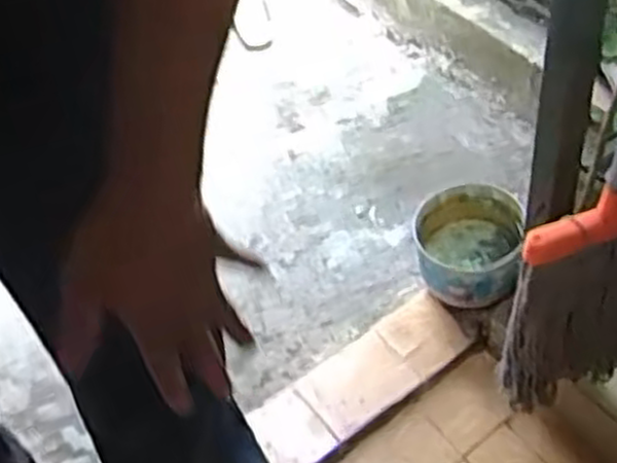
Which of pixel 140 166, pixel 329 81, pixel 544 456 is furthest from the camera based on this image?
pixel 329 81

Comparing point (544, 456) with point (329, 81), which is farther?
point (329, 81)

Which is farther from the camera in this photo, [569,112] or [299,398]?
[299,398]

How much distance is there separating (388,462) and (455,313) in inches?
9.90

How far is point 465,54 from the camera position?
177.1 centimetres

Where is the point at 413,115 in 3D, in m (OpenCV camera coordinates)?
(0.246, -0.269, 1.848)

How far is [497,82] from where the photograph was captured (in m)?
1.719

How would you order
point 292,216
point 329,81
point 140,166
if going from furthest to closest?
1. point 329,81
2. point 292,216
3. point 140,166

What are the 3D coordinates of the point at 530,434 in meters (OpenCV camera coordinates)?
(0.323, 0.295, 1.162)

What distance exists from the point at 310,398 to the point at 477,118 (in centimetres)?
83.5

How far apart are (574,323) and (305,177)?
2.801 feet

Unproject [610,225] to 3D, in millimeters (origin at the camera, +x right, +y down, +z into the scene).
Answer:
(316, -4, 809)

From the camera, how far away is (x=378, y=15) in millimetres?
1962

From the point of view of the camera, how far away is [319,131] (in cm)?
172.7

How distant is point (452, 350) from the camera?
4.092 feet

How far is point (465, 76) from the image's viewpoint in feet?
5.842

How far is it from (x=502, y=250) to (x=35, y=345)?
2.422ft

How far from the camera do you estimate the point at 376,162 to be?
1.689 metres

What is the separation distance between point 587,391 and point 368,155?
76.2 centimetres

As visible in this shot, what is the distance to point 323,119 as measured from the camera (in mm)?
1768

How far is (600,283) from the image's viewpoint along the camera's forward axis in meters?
0.841

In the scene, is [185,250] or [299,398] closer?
[185,250]

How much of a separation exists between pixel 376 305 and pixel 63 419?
515mm
